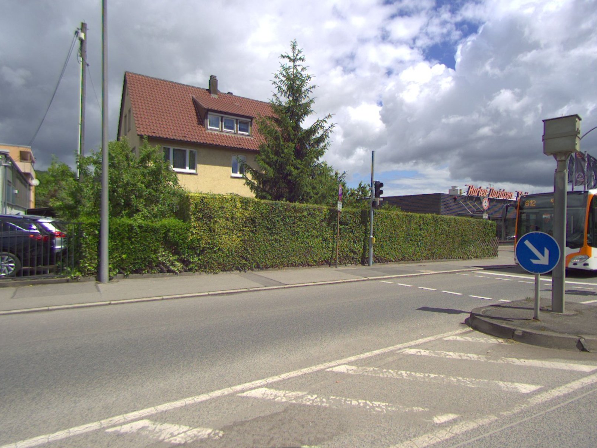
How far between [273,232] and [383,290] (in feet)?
14.1

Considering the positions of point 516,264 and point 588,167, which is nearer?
point 516,264

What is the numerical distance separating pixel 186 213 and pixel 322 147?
7.77m

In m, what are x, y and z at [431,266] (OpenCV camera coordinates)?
(4.97, 1.53, 13.75)

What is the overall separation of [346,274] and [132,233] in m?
6.03

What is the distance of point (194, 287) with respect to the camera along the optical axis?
27.7ft

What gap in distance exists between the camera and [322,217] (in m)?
13.0

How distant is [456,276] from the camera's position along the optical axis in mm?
11655

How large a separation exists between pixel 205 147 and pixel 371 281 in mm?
17007

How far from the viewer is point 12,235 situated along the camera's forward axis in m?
8.17

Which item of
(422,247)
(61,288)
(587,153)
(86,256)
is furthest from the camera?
(587,153)

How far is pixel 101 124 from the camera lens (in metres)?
8.77

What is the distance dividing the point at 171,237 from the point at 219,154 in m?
15.3

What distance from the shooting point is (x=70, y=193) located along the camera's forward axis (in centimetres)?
942

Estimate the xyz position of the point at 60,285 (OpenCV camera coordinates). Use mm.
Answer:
(-5274, 1311, 8063)

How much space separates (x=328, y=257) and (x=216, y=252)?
14.0 feet

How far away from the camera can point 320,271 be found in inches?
443

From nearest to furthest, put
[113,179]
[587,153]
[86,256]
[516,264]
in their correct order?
[516,264]
[86,256]
[113,179]
[587,153]

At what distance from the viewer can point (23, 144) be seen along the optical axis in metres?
45.6

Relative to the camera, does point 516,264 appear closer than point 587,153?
Yes

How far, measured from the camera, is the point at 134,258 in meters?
9.36

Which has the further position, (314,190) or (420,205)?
(420,205)

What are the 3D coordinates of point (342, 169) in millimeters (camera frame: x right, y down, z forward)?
(2007, -2408, 16844)
